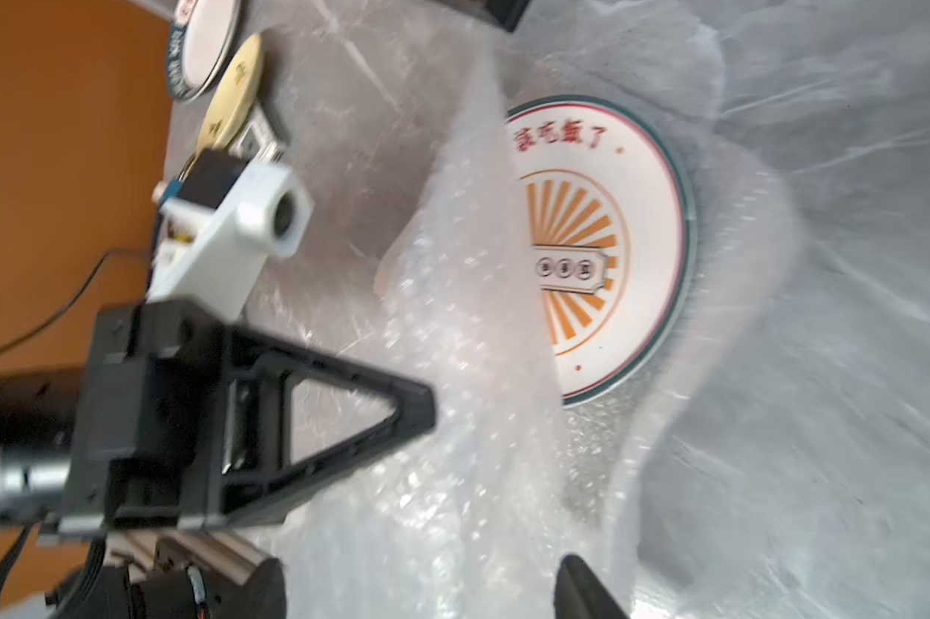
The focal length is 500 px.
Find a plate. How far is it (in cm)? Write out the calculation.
Pixel: (601, 179)
Edge pixels: (578, 96), (641, 361)
Apparent span = sqrt((641 - 578)^2 + (361 - 96)^2) = 272 px
Physical span: about 16.1 cm
Depth = focal length * physical span / apparent span = 500 * 16.1 / 272 = 29.6 cm
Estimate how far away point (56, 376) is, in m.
0.185
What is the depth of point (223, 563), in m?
0.533
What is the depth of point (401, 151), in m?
0.426
